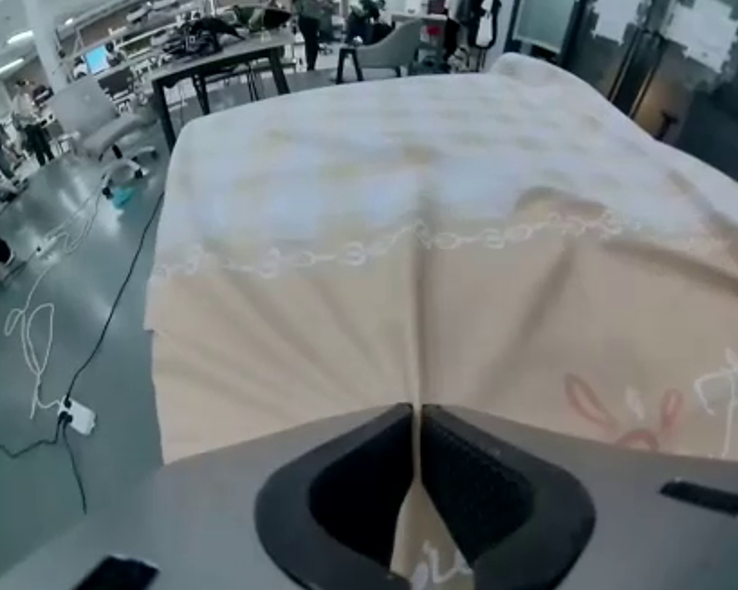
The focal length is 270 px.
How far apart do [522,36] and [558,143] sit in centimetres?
383.2

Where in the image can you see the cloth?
(441, 251)

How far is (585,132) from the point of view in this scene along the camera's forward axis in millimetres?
258

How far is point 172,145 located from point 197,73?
0.34 m

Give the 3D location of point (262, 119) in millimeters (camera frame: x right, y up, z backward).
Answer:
(-126, 195, -270)

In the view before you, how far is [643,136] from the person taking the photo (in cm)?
25.5

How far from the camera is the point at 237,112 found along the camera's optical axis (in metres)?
0.29

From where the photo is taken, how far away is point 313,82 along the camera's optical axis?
9.072ft

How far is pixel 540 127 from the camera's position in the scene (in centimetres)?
26.3

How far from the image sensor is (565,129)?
0.26 meters

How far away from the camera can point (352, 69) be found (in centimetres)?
130.7

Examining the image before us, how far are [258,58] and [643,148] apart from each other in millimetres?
1304

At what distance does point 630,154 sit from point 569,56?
320.4 cm

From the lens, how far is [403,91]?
0.32 m

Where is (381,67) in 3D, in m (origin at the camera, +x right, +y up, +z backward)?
(0.032, 1.266, -1.239)
